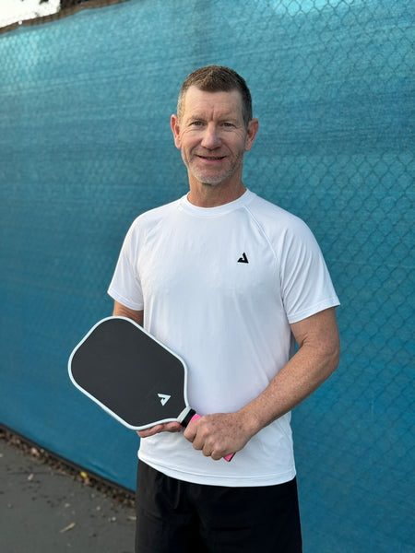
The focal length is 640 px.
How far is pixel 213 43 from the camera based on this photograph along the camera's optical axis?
271 cm

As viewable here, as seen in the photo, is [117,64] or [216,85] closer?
[216,85]

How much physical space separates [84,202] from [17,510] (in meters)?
1.66

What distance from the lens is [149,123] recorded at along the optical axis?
9.93ft

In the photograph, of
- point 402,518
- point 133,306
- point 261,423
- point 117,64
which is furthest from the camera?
point 117,64

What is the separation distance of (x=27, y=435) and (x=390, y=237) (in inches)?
112

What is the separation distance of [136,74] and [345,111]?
3.85 feet

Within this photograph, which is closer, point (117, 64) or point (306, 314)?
point (306, 314)

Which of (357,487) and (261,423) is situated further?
(357,487)

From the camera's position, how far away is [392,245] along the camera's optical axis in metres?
2.26

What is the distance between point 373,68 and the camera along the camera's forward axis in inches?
87.7

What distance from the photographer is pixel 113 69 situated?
3160 millimetres

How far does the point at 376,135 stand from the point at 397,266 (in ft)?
1.52

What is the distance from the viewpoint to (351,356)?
2416 millimetres

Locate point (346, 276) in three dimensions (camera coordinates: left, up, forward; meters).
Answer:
(-0.52, 0.00, 2.39)

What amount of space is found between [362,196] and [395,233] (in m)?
0.18

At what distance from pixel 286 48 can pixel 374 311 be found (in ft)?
3.45

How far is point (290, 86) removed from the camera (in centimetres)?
246

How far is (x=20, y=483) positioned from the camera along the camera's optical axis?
12.1ft

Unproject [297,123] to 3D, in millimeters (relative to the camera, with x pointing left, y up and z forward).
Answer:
(-343, 587, 2457)

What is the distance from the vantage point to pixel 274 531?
170 centimetres

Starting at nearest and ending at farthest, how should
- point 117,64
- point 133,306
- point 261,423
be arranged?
point 261,423, point 133,306, point 117,64

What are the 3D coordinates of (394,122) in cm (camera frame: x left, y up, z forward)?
(-64, 53, 220)
